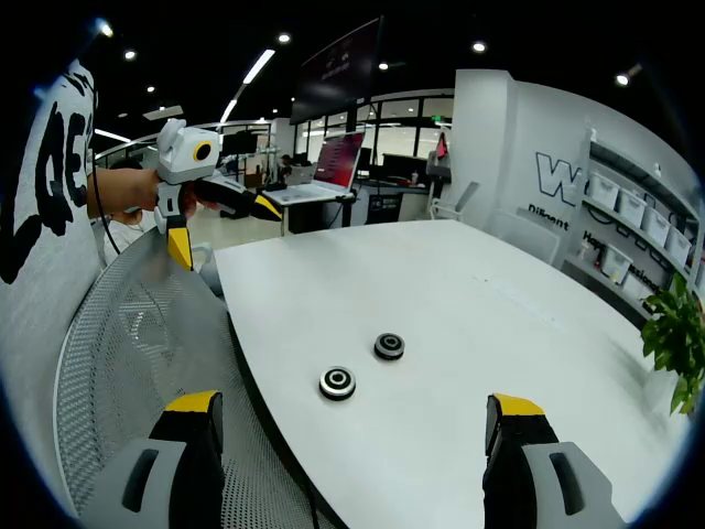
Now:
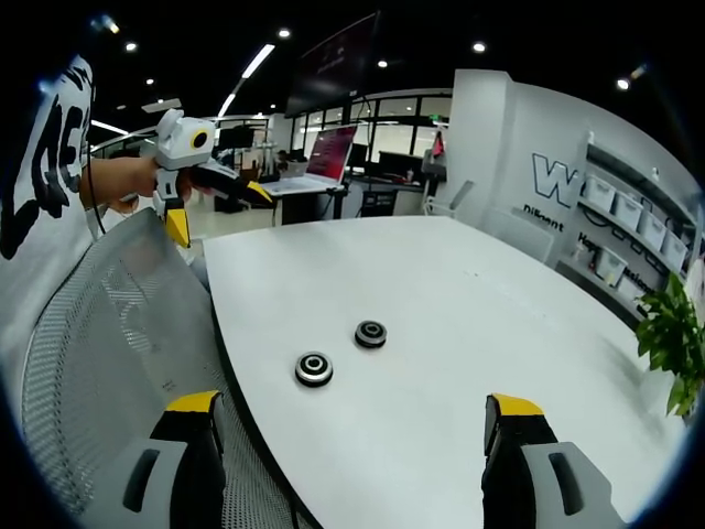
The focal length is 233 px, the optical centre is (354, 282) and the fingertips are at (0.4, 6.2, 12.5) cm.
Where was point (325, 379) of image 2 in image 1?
[348, 392]
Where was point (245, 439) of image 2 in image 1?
[266, 447]
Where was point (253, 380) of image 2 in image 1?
[278, 394]
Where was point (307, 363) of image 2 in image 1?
[331, 377]
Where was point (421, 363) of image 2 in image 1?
[437, 372]
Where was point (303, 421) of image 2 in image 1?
[329, 433]
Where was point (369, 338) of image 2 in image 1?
[388, 351]
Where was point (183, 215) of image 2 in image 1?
[185, 234]
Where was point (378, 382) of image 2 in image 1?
[398, 394]
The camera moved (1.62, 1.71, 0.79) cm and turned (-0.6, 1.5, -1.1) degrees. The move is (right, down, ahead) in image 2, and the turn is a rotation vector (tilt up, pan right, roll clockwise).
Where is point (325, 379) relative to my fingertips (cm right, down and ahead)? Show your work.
Match in image 1: (348, 392)
Lens distortion: too large to triangulate
Depth by eye ≈ 23.9 cm
Right of the camera ≈ -3.2 cm
Down from the camera ≈ 10.6 cm
Offset = (right, down, depth) - fingertips = (-3.2, 10.6, 23.9) - (0.4, 6.2, 12.5) = (-3.6, 4.4, 11.4) cm
Between the fingers? no
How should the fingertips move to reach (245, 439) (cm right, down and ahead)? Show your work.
Match in image 1: (266, 447)
Lens distortion: too large to triangulate
Depth by eye ≈ 18.0 cm
Right of the camera ≈ -11.2 cm
Down from the camera ≈ 16.0 cm
Offset = (right, down, depth) - fingertips = (-11.2, 16.0, 18.0) - (0.4, 6.2, 12.5) = (-11.6, 9.8, 5.5) cm
Between the fingers? no
